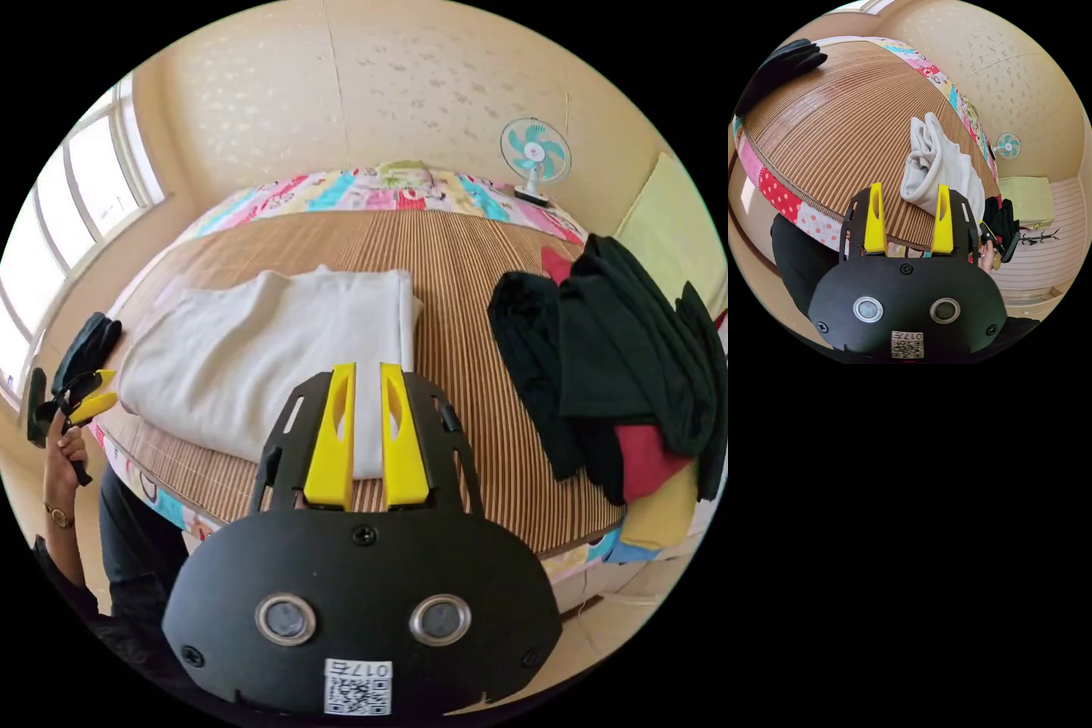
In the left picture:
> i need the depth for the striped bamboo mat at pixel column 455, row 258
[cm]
39.4 cm
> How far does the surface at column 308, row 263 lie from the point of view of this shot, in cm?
41.8 cm
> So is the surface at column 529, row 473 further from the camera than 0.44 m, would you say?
no
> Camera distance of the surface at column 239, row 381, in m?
0.250 m
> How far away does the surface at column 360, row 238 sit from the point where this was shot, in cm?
46.3 cm
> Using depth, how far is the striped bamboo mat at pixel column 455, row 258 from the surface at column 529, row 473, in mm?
418 mm
